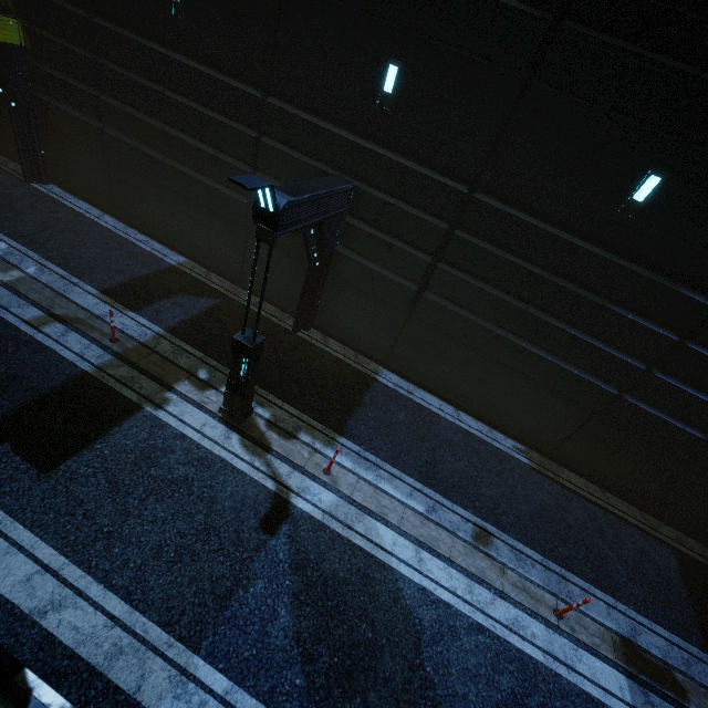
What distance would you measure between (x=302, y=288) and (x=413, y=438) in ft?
19.1

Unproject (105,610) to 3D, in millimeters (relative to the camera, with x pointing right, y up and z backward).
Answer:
(-3757, -3874, -5355)

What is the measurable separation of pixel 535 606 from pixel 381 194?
33.7 feet

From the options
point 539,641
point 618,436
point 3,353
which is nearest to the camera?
point 539,641

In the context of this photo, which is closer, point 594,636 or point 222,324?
point 594,636

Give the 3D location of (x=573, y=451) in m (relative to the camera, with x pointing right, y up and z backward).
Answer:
(6.78, -3.02, -10.94)

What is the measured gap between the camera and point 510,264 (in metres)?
8.90

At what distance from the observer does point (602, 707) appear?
256 inches

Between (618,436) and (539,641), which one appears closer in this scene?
(539,641)

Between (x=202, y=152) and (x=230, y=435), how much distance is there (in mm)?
8583

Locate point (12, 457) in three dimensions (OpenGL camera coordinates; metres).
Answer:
(-6.25, -1.89, -6.48)

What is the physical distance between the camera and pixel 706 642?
8188 millimetres

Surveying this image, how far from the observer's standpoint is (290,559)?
22.0ft

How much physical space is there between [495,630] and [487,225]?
875cm

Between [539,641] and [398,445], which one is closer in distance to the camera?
[539,641]

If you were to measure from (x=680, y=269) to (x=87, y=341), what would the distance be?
46.2ft

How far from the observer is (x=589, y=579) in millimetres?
8445

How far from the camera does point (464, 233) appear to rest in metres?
9.04

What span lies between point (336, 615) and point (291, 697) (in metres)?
1.26

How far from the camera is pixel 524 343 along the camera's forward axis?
9.77 metres

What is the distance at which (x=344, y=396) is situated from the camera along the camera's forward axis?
410 inches

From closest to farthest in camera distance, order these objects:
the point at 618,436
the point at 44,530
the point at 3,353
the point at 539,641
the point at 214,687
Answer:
1. the point at 214,687
2. the point at 44,530
3. the point at 539,641
4. the point at 3,353
5. the point at 618,436

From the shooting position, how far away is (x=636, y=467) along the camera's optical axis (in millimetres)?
10375
